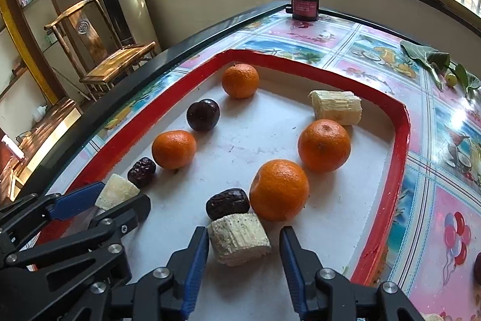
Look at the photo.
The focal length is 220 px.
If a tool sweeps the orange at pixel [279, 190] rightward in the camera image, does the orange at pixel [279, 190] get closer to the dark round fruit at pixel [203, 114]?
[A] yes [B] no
B
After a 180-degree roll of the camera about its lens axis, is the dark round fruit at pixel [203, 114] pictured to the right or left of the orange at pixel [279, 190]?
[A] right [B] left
A
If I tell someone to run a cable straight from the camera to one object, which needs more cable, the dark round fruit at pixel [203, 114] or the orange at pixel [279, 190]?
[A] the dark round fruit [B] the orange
A
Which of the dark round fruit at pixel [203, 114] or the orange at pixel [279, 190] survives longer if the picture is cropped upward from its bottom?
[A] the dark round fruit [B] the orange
A
